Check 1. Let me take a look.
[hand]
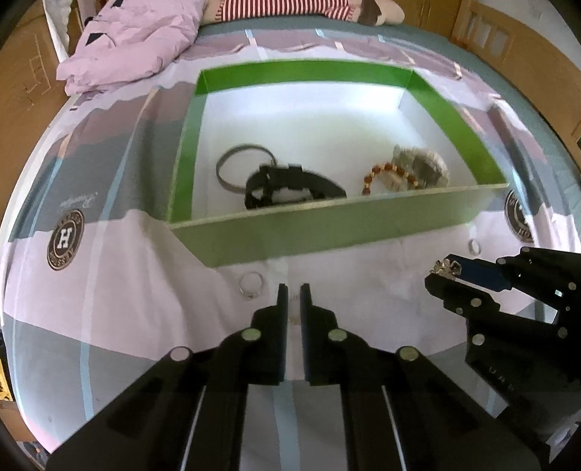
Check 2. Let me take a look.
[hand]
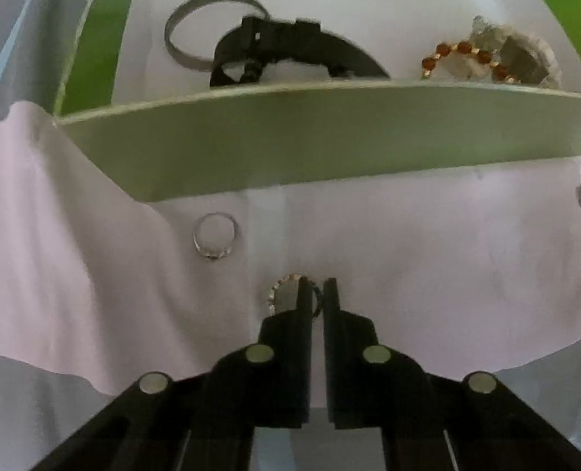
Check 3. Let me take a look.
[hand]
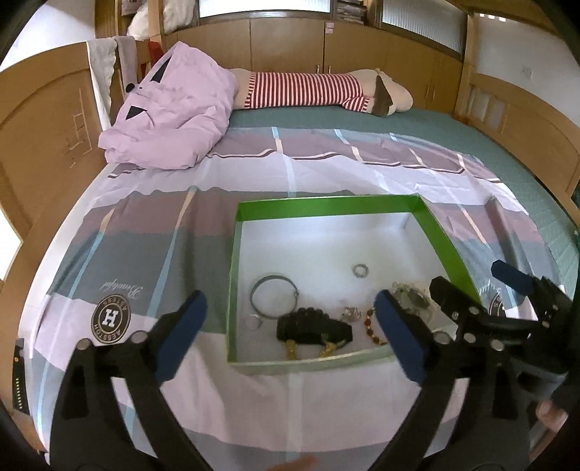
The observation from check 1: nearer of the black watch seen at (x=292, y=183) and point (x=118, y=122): black watch seen at (x=292, y=183)
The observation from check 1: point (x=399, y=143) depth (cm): 24.0
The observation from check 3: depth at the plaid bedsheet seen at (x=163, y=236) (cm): 33.3
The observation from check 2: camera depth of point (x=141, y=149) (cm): 9.3
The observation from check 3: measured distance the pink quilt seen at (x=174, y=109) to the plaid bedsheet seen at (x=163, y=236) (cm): 36.6
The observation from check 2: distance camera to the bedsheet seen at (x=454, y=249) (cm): 14.3
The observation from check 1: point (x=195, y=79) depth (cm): 30.8
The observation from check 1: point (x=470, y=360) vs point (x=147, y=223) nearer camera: point (x=470, y=360)
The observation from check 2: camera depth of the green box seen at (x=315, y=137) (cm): 10.3
